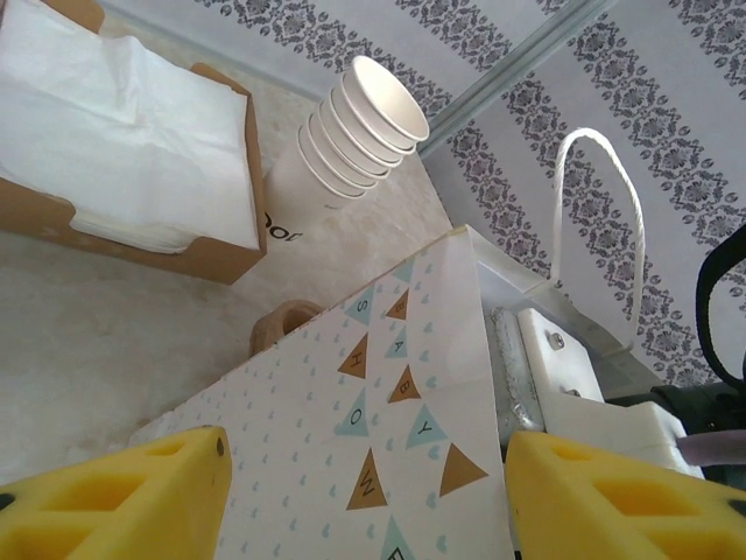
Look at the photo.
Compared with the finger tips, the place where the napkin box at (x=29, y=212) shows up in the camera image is higher.
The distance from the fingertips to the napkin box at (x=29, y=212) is 302 mm.
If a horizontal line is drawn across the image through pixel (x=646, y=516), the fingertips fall above it.
